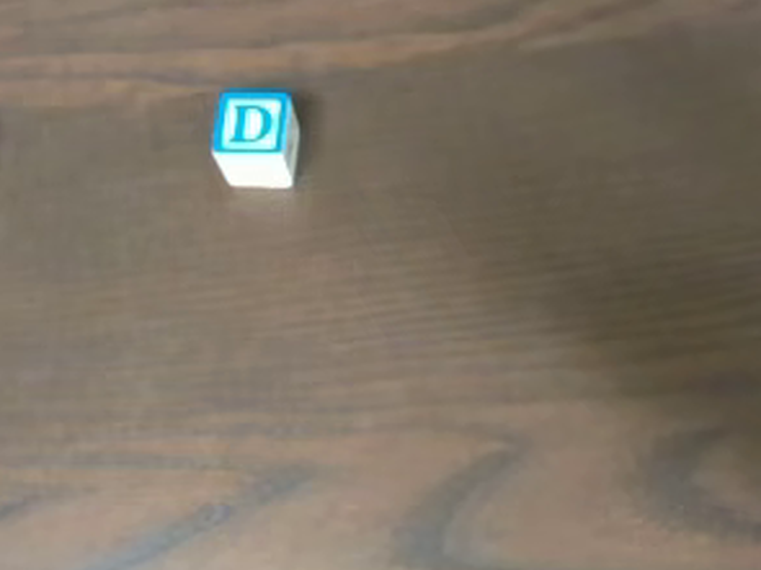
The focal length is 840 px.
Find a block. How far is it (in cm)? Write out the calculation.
Pixel: (259, 132)
Edges: (255, 91), (255, 186)
Span in pixels = 186 - 91 = 95 px
Physical span ≈ 4.0 cm
Depth = focal length × physical span / span in pixels = 840 × 4.0 / 95 = 35.4 cm
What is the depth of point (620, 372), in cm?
33.0
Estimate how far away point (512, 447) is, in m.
0.326
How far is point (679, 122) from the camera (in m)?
0.361
